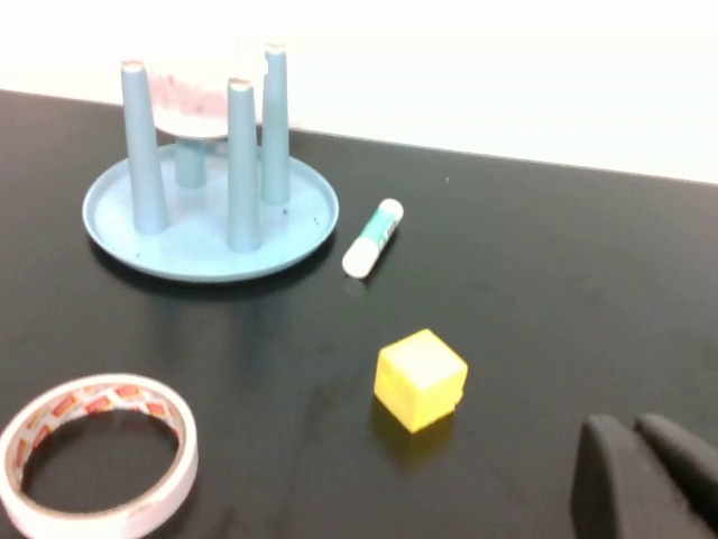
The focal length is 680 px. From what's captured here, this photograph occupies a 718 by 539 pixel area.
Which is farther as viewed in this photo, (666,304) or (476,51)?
(476,51)

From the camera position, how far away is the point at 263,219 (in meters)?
0.529

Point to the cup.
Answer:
[193,98]

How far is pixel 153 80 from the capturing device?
46.7 cm

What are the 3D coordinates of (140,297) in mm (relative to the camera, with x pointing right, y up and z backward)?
(-137, -13, -445)

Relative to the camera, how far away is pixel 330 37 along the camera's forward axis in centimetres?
62.9

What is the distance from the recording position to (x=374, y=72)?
2.108ft

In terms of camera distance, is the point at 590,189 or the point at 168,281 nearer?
the point at 168,281

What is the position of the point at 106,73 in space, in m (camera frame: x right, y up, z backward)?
(-0.236, 0.198, -0.662)

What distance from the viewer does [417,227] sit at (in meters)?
0.545

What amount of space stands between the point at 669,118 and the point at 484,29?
0.195 meters

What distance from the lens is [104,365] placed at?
39.4 centimetres

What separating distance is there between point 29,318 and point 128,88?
0.158 metres

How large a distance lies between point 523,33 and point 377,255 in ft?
0.887

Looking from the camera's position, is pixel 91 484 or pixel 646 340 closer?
pixel 91 484

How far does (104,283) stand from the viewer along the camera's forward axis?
0.452 meters

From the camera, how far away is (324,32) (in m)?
0.626

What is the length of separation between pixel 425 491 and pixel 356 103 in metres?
0.420
